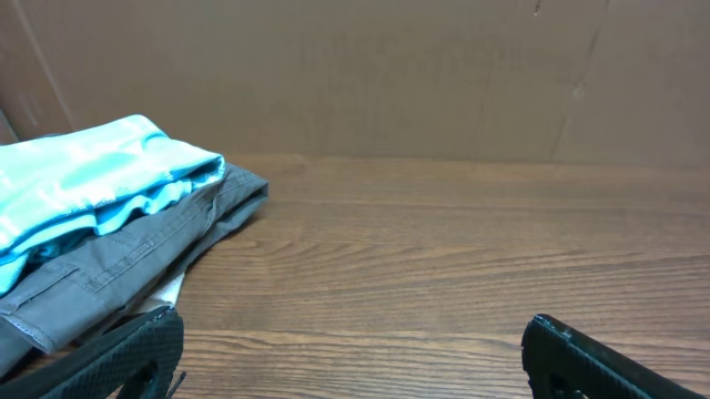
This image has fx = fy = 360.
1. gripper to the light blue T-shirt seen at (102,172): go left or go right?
Going by the photo, left.
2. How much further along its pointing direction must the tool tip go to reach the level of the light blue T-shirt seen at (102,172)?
Close to 0.233 m.
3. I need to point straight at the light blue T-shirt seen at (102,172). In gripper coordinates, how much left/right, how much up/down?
Shift 0.232 m to the left and 0.048 m down.
